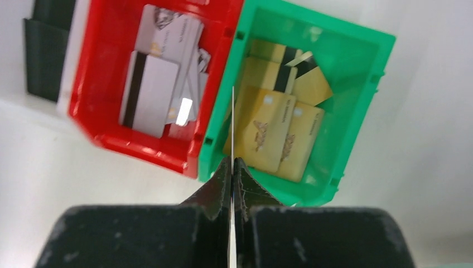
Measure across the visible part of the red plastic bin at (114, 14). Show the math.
True size ≈ 11.9 cm
Edges: (81, 52), (218, 88)
Size in pixels = √((218 - 81)² + (88 - 52)²) = 142 px
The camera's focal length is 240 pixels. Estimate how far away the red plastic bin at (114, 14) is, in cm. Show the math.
Distance from the camera = focal length · true size / size in pixels = 240 · 11.9 / 142 = 20.1 cm
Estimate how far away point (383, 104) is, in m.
0.265
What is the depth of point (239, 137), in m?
0.265
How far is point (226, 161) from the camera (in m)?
0.135
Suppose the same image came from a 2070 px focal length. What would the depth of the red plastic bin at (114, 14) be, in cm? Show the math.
Distance from the camera = focal length · true size / size in pixels = 2070 · 11.9 / 142 = 173.5 cm
